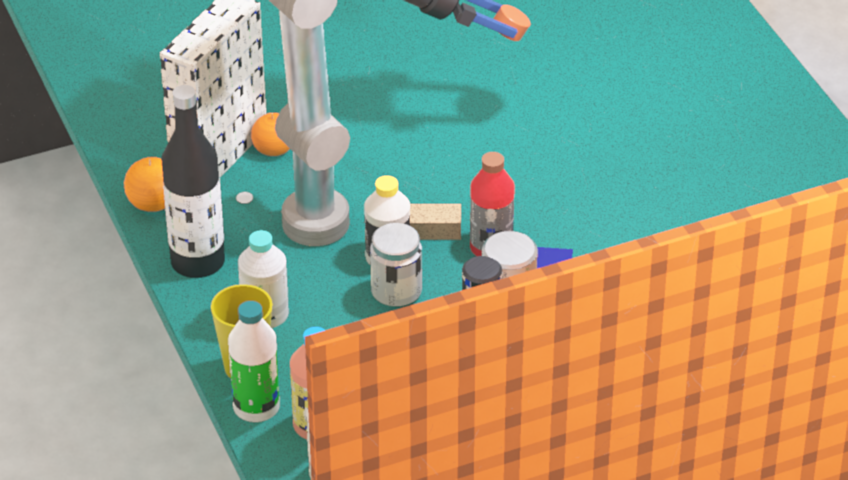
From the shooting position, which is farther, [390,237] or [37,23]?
[37,23]

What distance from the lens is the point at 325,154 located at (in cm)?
371.5

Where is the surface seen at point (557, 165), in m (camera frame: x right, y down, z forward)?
(0.192, -0.107, 3.942)

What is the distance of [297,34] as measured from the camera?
3.58m

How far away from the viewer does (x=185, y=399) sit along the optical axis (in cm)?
467.3

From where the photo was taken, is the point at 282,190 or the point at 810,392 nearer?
the point at 810,392

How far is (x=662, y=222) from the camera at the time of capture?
3851 millimetres

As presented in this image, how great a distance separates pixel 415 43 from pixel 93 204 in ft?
3.60

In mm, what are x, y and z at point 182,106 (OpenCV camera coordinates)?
(-317, -175, 3593)

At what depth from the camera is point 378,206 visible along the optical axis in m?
3.72

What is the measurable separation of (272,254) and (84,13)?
0.75 m

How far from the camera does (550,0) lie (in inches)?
166.48

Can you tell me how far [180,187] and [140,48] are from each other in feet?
1.78

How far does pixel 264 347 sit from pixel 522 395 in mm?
488

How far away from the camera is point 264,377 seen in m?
3.52

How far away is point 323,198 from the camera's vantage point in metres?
3.78
